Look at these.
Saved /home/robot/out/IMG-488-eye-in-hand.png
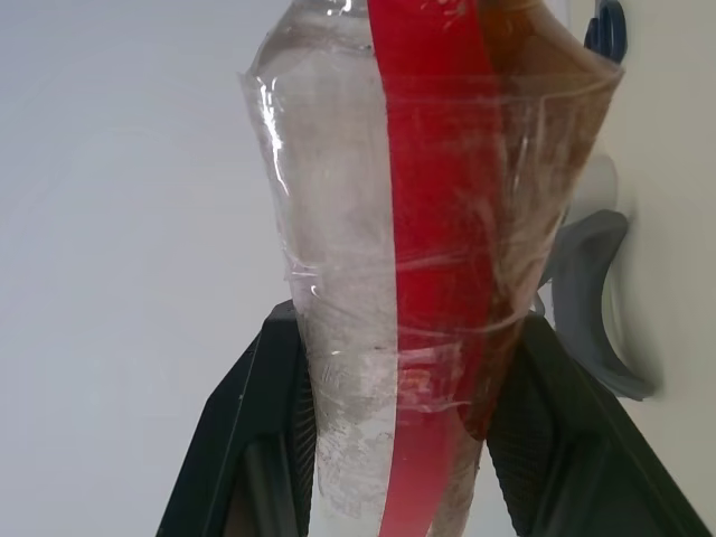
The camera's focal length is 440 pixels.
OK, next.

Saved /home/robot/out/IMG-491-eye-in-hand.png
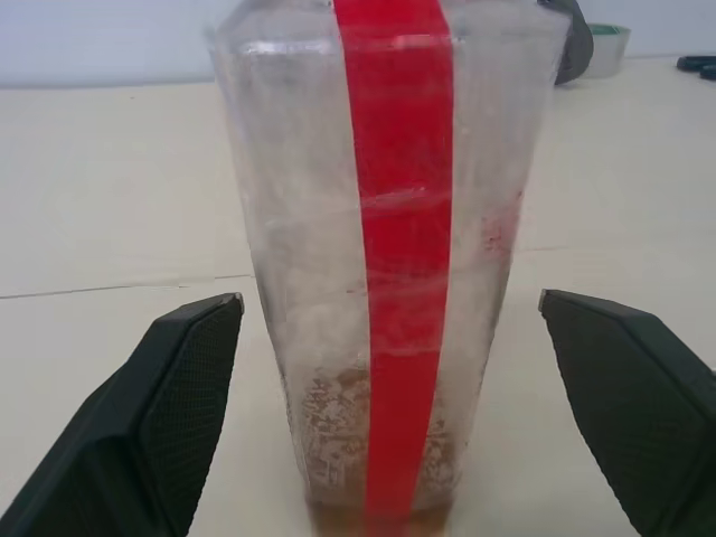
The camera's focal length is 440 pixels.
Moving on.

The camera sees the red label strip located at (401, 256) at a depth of 6.5 cm.
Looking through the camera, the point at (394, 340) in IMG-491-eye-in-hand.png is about 7.3 cm away.
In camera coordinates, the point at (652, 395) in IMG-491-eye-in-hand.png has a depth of 6.4 cm.
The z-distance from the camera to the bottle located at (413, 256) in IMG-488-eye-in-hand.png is 5.8 cm.
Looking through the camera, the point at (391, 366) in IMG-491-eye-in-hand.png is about 7.6 cm away.
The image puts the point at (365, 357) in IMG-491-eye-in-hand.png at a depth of 7.6 cm.
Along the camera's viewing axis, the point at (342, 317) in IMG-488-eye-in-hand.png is 6.4 cm out.
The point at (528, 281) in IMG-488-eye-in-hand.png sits 6.5 cm from the camera.
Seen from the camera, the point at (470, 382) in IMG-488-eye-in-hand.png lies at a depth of 6.7 cm.
